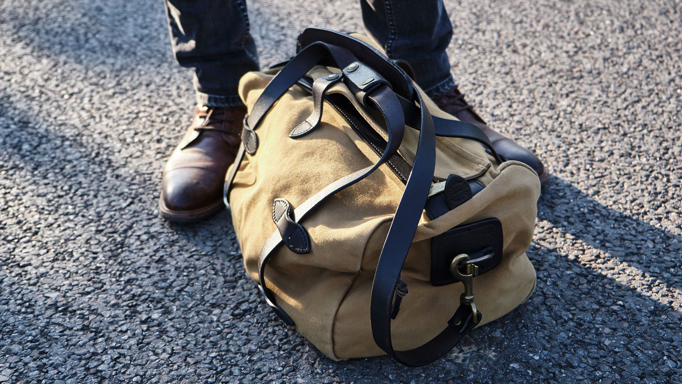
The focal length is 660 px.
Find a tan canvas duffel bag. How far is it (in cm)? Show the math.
Pixel: (375, 206)
Edge pixels: (263, 72), (476, 326)
Span in the image = √((476 - 263)² + (326 - 72)²) = 331 px
Real span ≈ 43.3 cm
Distance from the camera = focal length × real span / span in the image = 660 × 43.3 / 331 = 86.3 cm
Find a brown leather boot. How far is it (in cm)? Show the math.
Pixel: (496, 139)
Edge pixels: (442, 95), (548, 177)
Span in the image = √((548 - 442)² + (177 - 95)²) = 134 px
Real span ≈ 24.0 cm
Distance from the camera = focal length × real span / span in the image = 660 × 24.0 / 134 = 118.2 cm
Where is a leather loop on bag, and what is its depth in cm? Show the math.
Pixel: (315, 105)
Edge pixels: (299, 137), (334, 73)
Span in the image = √((334 - 299)² + (137 - 73)²) = 73 px
Real span ≈ 10.4 cm
Distance from the camera = focal length × real span / span in the image = 660 × 10.4 / 73 = 94.0 cm
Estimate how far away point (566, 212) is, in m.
1.105
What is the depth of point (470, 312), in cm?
84.7
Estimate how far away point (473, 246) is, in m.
0.824
